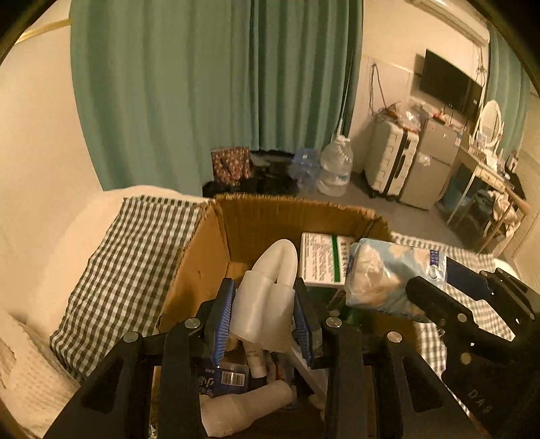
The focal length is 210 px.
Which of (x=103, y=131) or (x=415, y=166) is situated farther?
(x=415, y=166)

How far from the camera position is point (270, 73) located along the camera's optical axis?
137.1 cm

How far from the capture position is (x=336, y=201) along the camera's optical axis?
1.430 meters

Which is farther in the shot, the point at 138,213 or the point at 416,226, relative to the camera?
the point at 416,226

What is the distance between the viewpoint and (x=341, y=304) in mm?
249

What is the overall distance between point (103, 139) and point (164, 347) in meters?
0.735

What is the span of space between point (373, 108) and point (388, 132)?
383mm

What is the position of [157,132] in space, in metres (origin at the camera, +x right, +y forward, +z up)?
(-0.408, 0.676, 0.388)

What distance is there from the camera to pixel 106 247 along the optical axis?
34.2 centimetres

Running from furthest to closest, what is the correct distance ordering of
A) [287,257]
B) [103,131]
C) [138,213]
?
[103,131] > [138,213] > [287,257]

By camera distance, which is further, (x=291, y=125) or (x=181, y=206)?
(x=291, y=125)

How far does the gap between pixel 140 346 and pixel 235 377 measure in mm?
160

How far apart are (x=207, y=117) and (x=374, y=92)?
132.5 centimetres

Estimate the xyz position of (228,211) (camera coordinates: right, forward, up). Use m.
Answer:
(-0.040, 0.251, 0.024)

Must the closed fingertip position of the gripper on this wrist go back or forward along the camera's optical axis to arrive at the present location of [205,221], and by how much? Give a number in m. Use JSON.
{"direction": "forward", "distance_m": 0.087}

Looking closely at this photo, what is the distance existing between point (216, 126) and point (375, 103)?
1.295 meters

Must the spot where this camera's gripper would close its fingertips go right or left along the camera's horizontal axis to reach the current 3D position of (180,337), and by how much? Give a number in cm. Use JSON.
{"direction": "left", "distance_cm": 3.2}

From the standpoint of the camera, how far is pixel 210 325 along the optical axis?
0.079m

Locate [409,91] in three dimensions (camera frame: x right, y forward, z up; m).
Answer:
(1.219, 1.079, 1.147)

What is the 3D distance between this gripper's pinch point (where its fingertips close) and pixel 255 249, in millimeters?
174

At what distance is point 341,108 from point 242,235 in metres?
1.720

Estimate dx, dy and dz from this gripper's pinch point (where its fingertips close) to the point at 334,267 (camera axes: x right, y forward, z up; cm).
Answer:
(8.6, 10.0, -0.7)

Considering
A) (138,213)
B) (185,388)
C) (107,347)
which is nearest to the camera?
(185,388)

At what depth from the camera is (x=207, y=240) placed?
9.09 inches

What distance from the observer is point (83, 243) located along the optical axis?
334mm

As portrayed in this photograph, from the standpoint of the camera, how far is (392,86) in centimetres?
112.4

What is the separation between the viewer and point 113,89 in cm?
40.3
